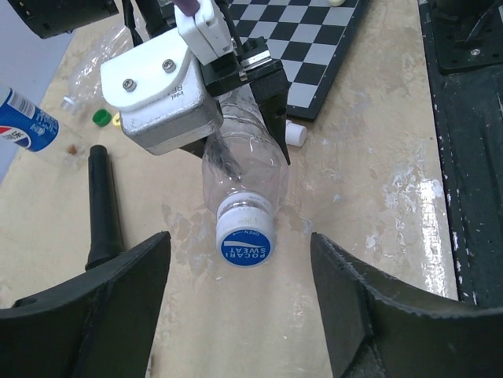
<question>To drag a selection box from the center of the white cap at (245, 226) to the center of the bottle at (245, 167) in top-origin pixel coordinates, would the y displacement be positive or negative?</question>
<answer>Negative</answer>
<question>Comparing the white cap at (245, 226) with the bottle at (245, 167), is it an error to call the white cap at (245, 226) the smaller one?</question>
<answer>No</answer>
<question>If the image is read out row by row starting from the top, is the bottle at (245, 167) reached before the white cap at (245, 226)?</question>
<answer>Yes</answer>
